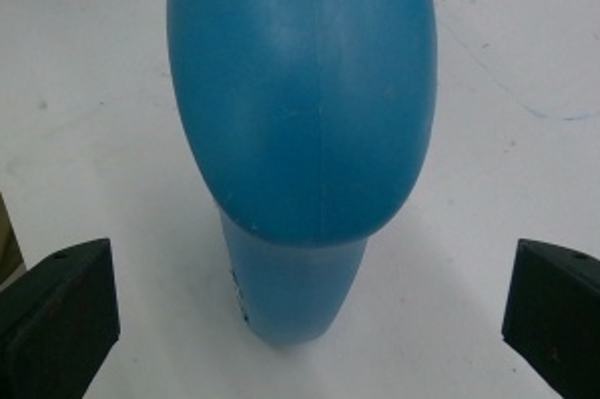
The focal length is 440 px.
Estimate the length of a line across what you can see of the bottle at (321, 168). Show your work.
True size ~ 4.1 cm
Edges: (199, 168), (420, 168)
Apparent size = 420 - 199 = 221 px
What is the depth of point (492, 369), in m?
0.21
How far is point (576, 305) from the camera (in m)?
0.08
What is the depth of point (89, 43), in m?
0.29
